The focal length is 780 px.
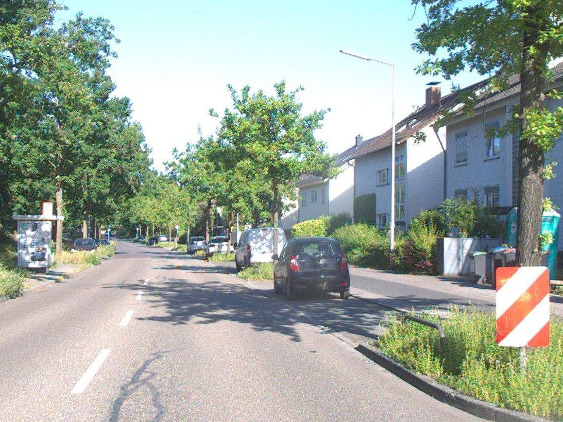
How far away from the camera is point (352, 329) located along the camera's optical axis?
44.3 feet

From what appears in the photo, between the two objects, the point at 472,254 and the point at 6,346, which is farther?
the point at 472,254

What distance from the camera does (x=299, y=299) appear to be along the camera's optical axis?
19876 millimetres

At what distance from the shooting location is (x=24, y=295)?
2125 cm

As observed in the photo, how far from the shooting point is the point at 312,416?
6.91m

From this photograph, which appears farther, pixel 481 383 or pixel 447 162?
pixel 447 162

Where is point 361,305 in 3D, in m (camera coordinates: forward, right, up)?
(17.91, 1.81, -2.05)

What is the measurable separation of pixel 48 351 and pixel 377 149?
4358 centimetres

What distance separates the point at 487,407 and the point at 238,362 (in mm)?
3276

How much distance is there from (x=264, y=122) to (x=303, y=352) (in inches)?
823

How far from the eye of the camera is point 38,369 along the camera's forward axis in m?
8.90

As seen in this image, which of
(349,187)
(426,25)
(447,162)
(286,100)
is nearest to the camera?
(426,25)

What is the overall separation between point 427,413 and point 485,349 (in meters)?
1.77

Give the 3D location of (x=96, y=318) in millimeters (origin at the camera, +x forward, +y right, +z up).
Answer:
(14714, -3527, -1955)

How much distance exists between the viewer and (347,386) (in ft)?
27.4

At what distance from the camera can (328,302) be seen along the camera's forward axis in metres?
18.8

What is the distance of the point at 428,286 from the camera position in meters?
22.8

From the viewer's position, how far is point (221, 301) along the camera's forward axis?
1922cm

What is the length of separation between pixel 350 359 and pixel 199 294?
37.5 feet

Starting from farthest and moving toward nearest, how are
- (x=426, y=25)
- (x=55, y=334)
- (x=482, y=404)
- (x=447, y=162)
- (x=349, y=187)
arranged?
(x=349, y=187)
(x=447, y=162)
(x=55, y=334)
(x=426, y=25)
(x=482, y=404)

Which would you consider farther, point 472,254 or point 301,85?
point 301,85

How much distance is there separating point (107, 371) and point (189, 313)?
23.2 ft

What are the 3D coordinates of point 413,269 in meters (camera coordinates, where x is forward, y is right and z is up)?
(31.22, 5.16, -2.18)
